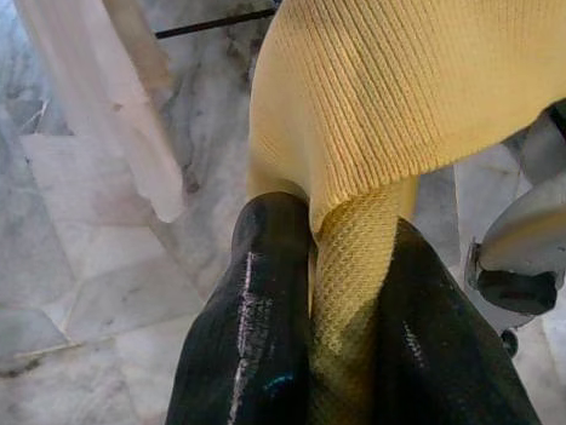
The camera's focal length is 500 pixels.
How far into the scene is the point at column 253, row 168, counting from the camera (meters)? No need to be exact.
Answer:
That's 0.10 m.
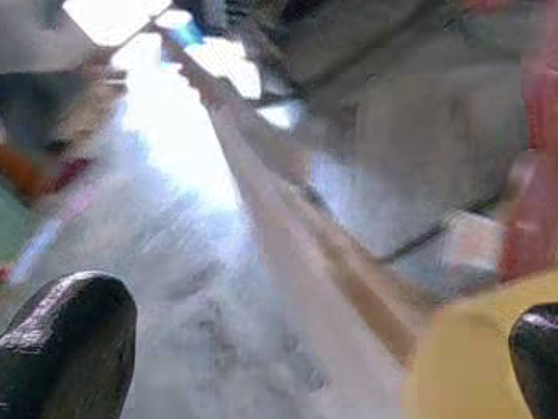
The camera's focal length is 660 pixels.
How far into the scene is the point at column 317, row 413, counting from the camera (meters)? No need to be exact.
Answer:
That's 1.13 m.
